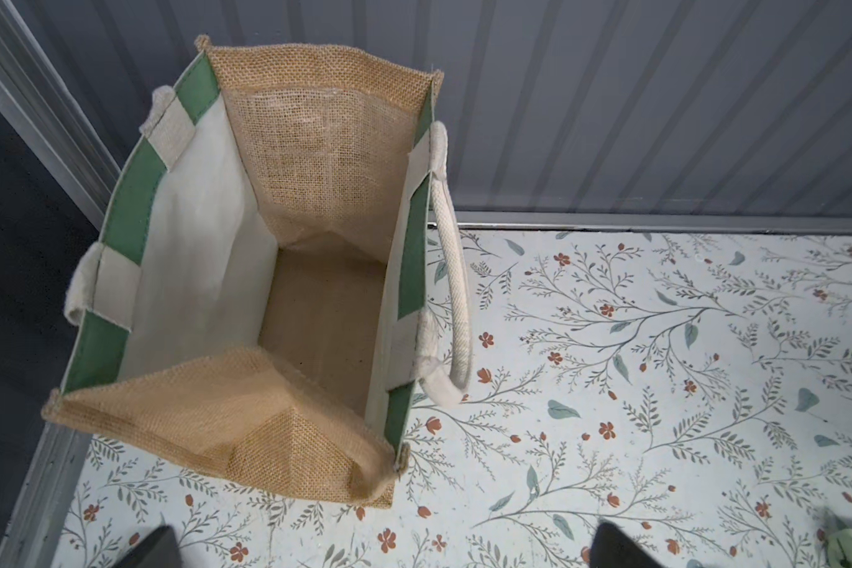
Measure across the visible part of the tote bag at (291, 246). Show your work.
True size: about 34.5 cm
Endpoints: (230, 479), (344, 47)
Apparent size = sqrt((344 - 230)^2 + (479 - 47)^2) = 447 px
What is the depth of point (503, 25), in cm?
37.2
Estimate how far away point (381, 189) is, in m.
0.38
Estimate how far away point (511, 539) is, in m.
0.37
